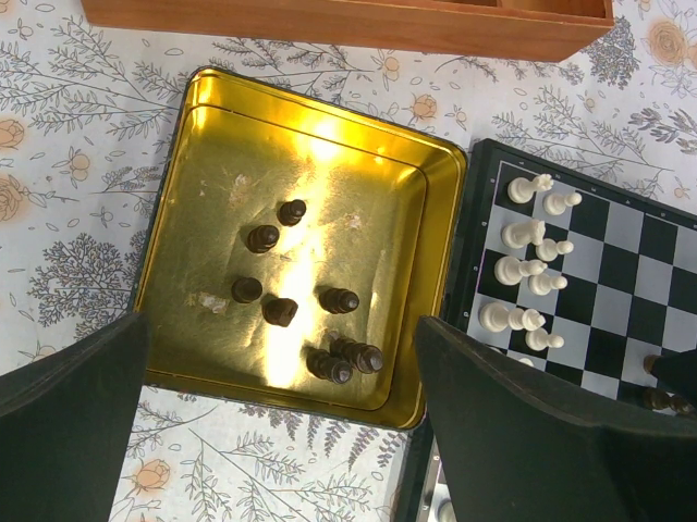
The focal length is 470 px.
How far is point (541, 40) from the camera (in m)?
0.328
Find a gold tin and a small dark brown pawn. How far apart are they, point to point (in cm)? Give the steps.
Gold tin: pixel (273, 147), depth ≈ 30.1 cm
Small dark brown pawn: pixel (293, 209), depth ≈ 28.2 cm
Gap across the image ≈ 4.4 cm
Depth gap = 30.1 − 28.2 = 1.9 cm
Total distance = √(gap across the image² + depth gap²) = √(4.4² + 1.9²) = 4.8 cm
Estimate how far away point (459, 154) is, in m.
0.274
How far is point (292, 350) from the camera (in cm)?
29.5
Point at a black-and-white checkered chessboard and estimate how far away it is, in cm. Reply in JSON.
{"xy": [646, 303], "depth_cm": 34.2}
